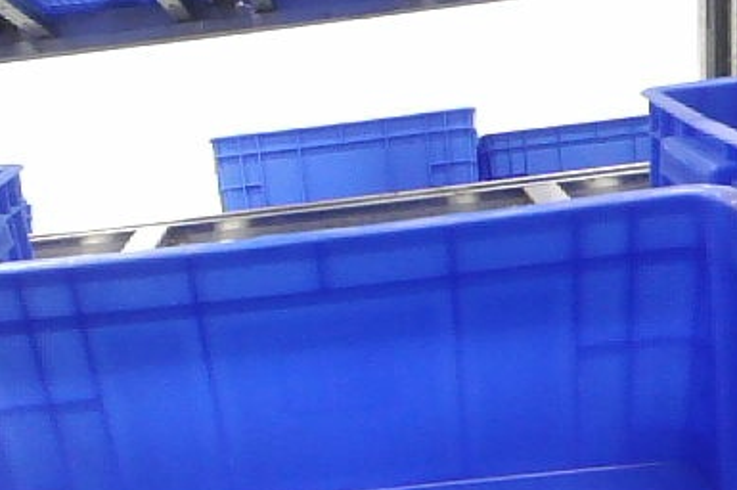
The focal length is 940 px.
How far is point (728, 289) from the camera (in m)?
0.470
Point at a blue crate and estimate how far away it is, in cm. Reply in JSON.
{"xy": [406, 152], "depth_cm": 156.5}
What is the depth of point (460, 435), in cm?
53.9
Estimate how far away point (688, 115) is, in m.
0.693
